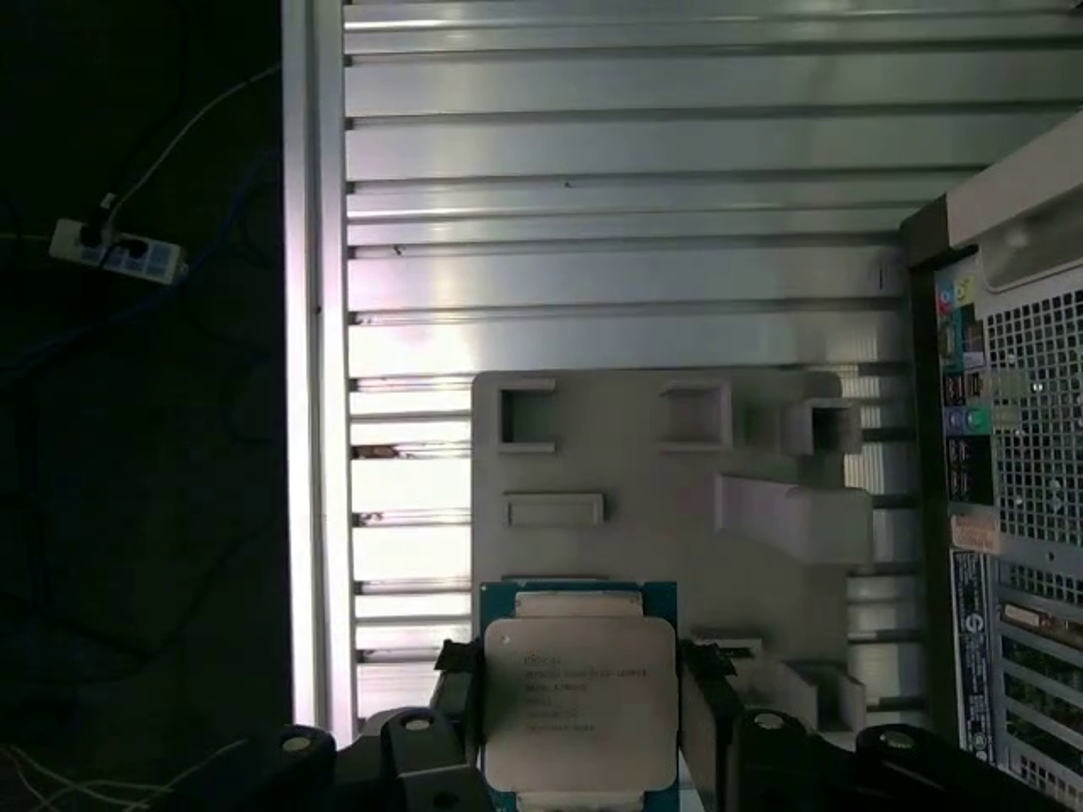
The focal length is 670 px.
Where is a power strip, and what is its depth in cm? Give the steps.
Pixel: (159, 263)
Edges: (53, 236), (185, 268)
Apparent size = √((185 - 53)² + (268 - 236)²) = 136 px
Physical size ≈ 24.5 cm
Distance = focal length × physical size / apparent size = 670 × 24.5 / 136 = 120.7 cm
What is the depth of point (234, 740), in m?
1.19
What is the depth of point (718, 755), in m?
0.11
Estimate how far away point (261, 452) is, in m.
1.21
